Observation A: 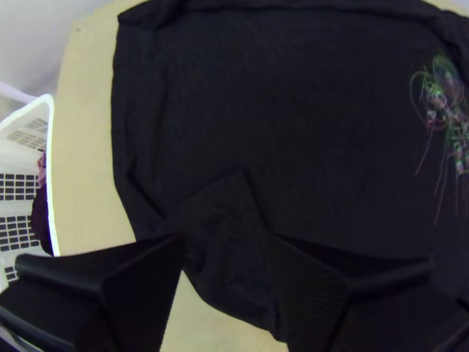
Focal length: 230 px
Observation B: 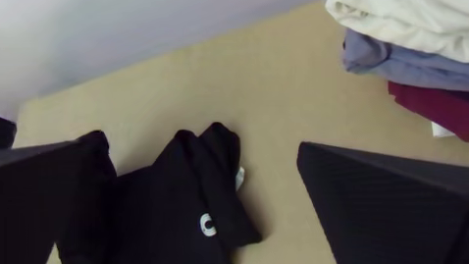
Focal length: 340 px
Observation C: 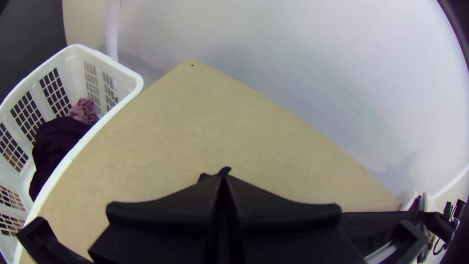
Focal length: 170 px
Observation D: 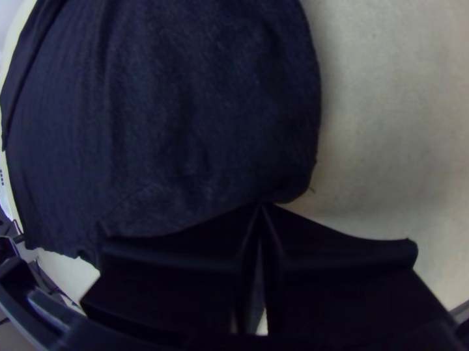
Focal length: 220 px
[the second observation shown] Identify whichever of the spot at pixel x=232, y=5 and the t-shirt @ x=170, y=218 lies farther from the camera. the spot at pixel x=232, y=5
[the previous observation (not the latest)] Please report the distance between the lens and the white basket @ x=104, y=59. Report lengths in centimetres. 32.6 cm
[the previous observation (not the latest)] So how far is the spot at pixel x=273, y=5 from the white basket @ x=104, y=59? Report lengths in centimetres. 43.4 cm
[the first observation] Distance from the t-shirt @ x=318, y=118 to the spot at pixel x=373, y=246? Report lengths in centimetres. 13.9 cm
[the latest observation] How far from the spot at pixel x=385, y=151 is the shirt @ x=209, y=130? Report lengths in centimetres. 8.8 cm
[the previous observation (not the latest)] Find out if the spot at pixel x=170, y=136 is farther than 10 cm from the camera yes
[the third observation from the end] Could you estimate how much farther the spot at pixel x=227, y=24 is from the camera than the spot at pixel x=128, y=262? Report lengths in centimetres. 16.5 cm
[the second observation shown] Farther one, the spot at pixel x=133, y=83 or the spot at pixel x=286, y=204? the spot at pixel x=133, y=83
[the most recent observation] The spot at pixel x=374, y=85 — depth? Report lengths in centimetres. 8.2 cm
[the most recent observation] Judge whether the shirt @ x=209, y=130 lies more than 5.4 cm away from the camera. yes
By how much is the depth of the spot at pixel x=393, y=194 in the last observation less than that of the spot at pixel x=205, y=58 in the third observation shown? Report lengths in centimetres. 36.5 cm
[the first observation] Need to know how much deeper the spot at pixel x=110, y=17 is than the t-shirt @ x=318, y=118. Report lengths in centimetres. 5.3 cm
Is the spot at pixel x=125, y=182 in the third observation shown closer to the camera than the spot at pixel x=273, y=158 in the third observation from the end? yes
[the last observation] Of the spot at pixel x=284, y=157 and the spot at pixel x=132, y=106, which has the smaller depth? the spot at pixel x=284, y=157
